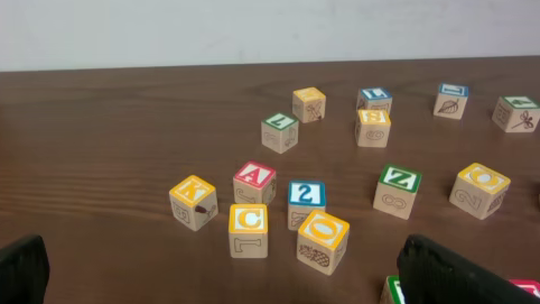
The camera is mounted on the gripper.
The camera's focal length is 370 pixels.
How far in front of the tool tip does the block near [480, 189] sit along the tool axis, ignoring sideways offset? 16.9 centimetres from the fingertips.
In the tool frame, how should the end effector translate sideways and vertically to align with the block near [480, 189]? Shift 21.0 centimetres right and 10.1 centimetres down.
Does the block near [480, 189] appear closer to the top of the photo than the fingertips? Yes.
